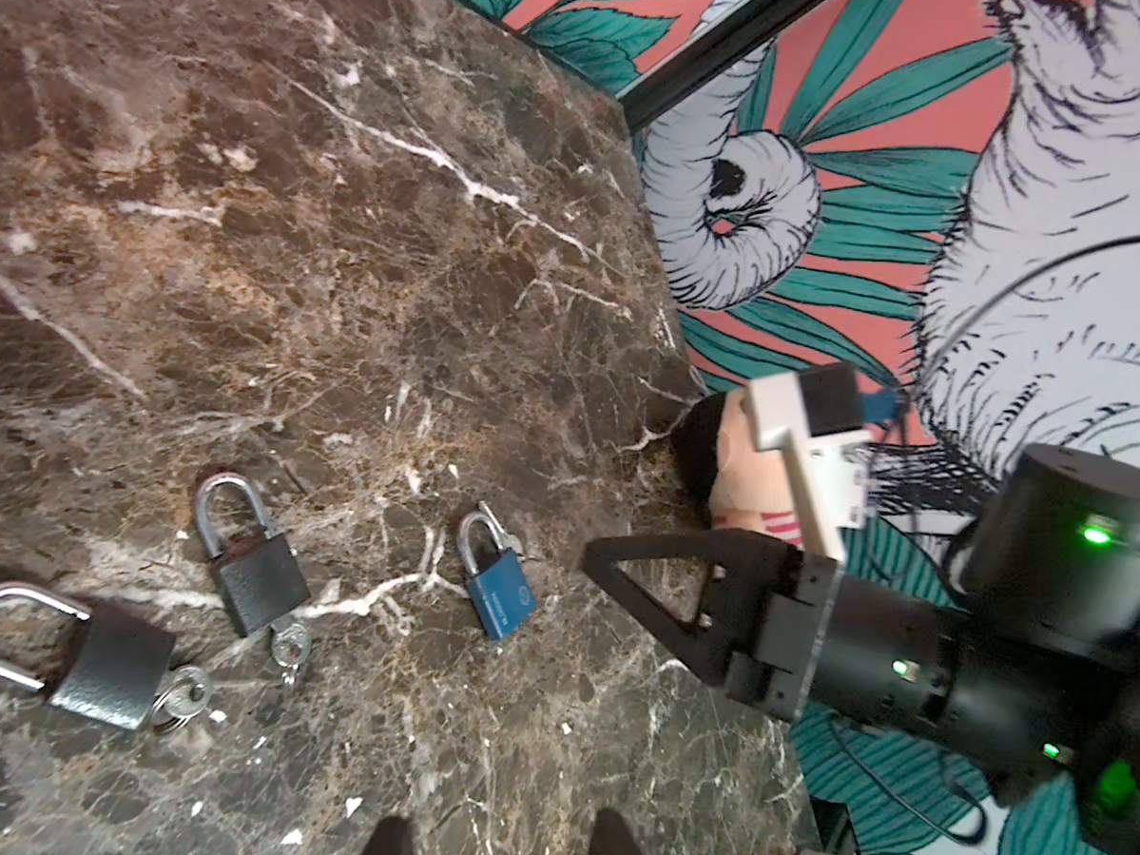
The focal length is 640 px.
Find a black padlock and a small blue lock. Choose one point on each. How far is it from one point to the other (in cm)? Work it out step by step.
Black padlock: at (254, 568), depth: about 25.1 cm
Small blue lock: at (501, 588), depth: about 34.4 cm
Offset in the image plane: about 10.1 cm
Depth offset = 34.4 - 25.1 = 9.3 cm
Straight-line distance = sqrt(offset in the image plane^2 + depth offset^2) = sqrt(10.1^2 + 9.3^2) = 13.7 cm
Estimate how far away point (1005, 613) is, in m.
0.249
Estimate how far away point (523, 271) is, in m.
0.454
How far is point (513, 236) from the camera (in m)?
0.457
